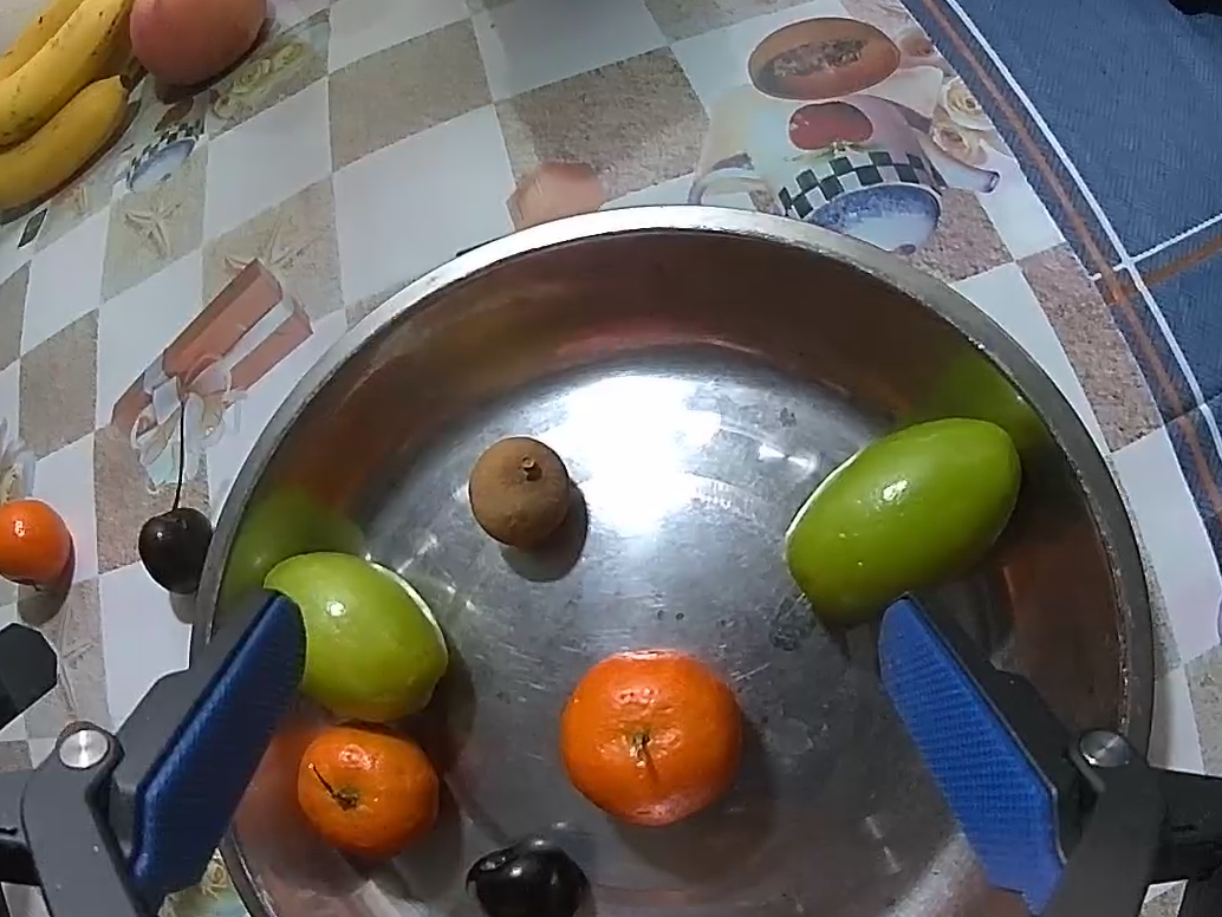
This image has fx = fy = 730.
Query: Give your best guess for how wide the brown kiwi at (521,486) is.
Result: 1.0 inches.
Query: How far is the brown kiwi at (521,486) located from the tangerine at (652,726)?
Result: 2.6 inches.
